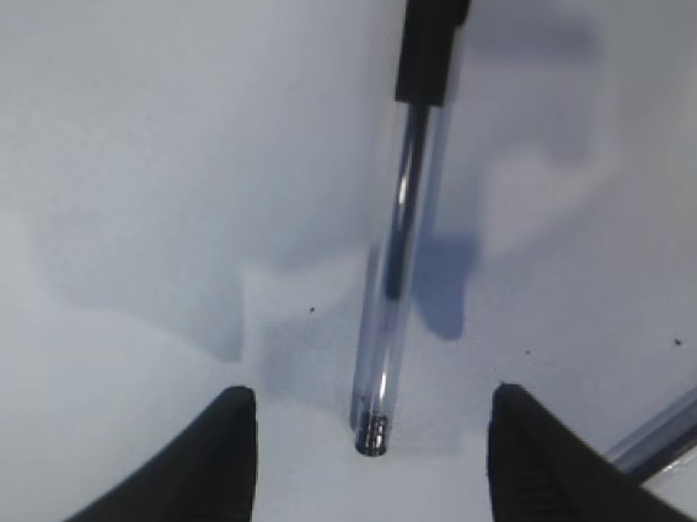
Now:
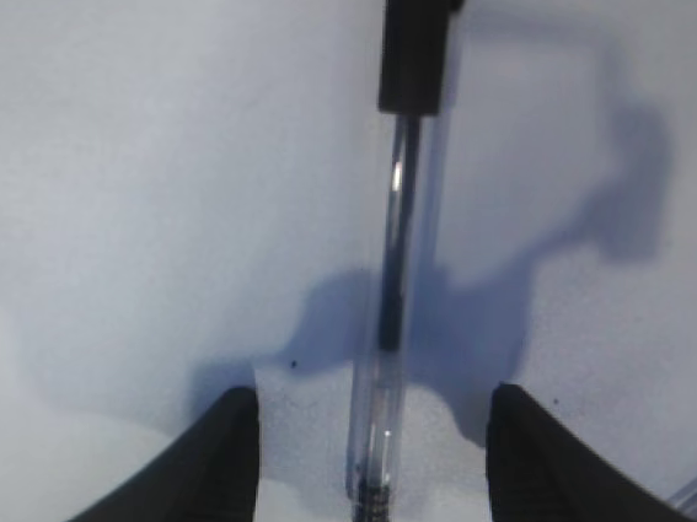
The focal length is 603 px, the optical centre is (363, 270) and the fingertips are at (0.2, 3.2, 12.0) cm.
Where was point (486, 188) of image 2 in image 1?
[477, 170]
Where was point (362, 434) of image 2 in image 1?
[367, 368]
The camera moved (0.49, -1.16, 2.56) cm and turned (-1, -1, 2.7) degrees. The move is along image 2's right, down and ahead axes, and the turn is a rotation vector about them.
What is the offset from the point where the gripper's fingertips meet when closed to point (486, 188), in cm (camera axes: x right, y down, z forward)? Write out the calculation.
Same point in image 1: (477, 170)
Lens distortion: small
Without the rotation = (477, 170) rotated by (1, 1, -2.7) degrees = (483, 153)
Shift in y = 153 - 188 = -35 px
Pixels from centre = 153 - 270 = -117 px
Depth = (focal length * move down - pixels from centre * move ahead) / shift = (603 * (-1.16) - (-117) * 2.56) / (-35) = (-699.48 - (-299.52)) / (-35) = -399.96 / (-35) = 11.4 cm
Right of the camera = (x - centre x) * depth / focal length = (486 - 363) * 11.4 / 603 = 2.3 cm
Down from the camera = (y - centre y) * depth / focal length = (188 - 270) * 11.4 / 603 = -1.6 cm
Offset = (right, down, depth) - fingertips = (2.3, -1.6, 11.4) - (0.2, 3.2, 12.0) = (2.1, -4.8, -0.6) cm
Would the fingertips close on that exact spot? no
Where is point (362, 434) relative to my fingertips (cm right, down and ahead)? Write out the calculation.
Same point in image 1: (367, 368)
Lens distortion: small
Without the rotation = (367, 368) rotated by (1, 1, -2.7) degrees = (382, 357)
Shift in y = 357 - 434 = -77 px
Pixels from centre = 357 - 270 = 87 px
Depth = (focal length * move down - pixels from centre * move ahead) / shift = (603 * (-1.16) - 87 * 2.56) / (-77) = (-699.48 - 222.72) / (-77) = -922.2 / (-77) = 12.0 cm
Right of the camera = (x - centre x) * depth / focal length = (362 - 363) * 12.0 / 603 = 0.0 cm
Down from the camera = (y - centre y) * depth / focal length = (434 - 270) * 12.0 / 603 = 3.3 cm
Offset = (right, down, depth) - fingertips = (0.0, 3.3, 12.0) - (0.2, 3.2, 12.0) = (-0.2, 0.1, 0.0) cm
Would the fingertips close on that exact spot? yes
